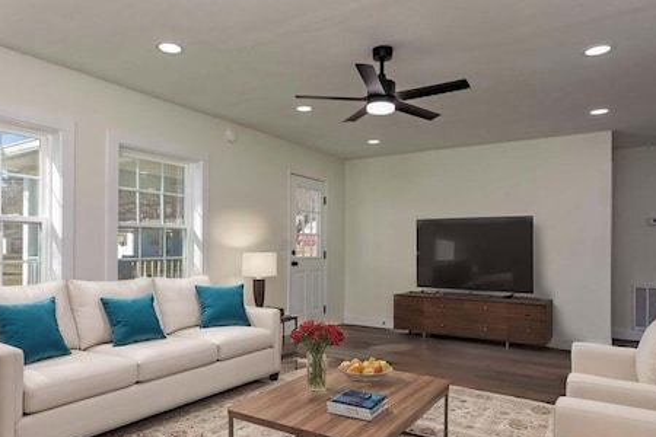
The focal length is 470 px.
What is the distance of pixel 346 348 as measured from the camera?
5486 millimetres

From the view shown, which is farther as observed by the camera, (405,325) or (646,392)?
(405,325)

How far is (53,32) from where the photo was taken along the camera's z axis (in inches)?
119

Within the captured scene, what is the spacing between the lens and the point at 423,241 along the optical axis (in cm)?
660

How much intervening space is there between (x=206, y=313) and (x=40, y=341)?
141 cm

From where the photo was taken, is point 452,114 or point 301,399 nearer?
point 301,399

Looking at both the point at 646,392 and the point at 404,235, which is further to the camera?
the point at 404,235

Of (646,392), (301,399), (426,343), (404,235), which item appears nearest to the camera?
(646,392)

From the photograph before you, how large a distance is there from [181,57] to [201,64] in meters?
0.17

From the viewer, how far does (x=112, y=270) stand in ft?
12.9

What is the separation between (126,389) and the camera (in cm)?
288

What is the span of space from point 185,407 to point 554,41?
11.9 ft

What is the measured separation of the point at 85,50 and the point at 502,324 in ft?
16.8

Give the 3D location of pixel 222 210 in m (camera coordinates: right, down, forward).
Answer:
(-1.15, -0.08, 5.07)

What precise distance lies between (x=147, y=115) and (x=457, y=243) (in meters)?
4.11

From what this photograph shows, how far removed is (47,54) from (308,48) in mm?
1891

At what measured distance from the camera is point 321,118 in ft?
16.6

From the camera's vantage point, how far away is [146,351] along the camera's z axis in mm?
3113

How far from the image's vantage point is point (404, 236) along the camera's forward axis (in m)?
6.96

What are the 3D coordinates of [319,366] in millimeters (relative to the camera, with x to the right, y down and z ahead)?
(-49, 861, 2711)

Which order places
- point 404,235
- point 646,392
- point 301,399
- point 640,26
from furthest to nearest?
point 404,235, point 640,26, point 301,399, point 646,392

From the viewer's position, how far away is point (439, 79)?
154 inches

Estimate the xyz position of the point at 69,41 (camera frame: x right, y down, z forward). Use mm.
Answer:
(-1744, -1188, 3158)
